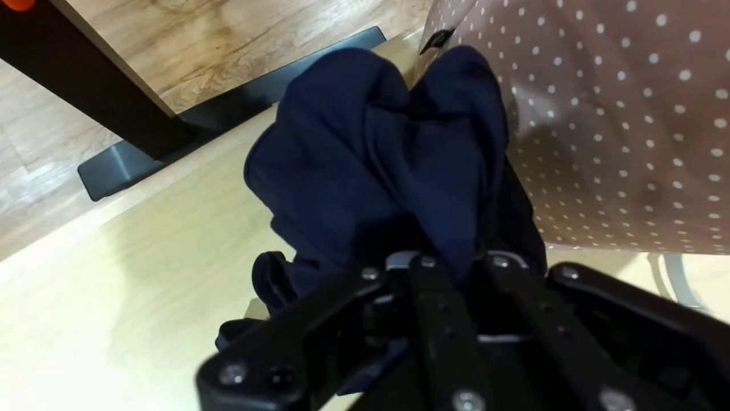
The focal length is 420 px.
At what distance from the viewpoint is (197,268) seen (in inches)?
17.22

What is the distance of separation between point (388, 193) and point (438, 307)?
52 mm

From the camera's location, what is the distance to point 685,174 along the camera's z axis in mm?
209

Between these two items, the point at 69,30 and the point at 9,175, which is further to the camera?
the point at 9,175

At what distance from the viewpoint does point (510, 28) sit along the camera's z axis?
25.9 cm

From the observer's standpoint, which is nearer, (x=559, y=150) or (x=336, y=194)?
(x=336, y=194)

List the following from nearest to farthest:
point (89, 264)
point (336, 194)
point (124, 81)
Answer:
1. point (336, 194)
2. point (89, 264)
3. point (124, 81)

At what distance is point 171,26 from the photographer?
975 millimetres

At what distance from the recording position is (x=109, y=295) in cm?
42.7

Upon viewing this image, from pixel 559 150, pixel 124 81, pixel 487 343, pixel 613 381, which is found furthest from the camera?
pixel 124 81

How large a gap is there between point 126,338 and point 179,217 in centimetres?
13.1

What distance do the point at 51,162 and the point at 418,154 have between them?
105.7 cm

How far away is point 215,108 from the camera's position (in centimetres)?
84.8

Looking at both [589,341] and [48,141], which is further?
[48,141]

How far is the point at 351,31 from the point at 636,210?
88.9 centimetres

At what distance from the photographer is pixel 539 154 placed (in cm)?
28.8

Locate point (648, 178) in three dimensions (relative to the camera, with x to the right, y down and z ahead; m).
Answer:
(0.153, -0.015, 0.228)

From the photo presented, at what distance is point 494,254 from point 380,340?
0.05 metres

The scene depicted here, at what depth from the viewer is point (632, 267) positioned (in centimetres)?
46.8

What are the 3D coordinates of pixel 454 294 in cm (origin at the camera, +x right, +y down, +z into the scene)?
(2.2, 2.2, 10.5)

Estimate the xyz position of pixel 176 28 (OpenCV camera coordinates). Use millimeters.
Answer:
(-446, -417, 975)

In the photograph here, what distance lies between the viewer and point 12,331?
41.4cm

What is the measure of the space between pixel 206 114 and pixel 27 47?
1.375 ft
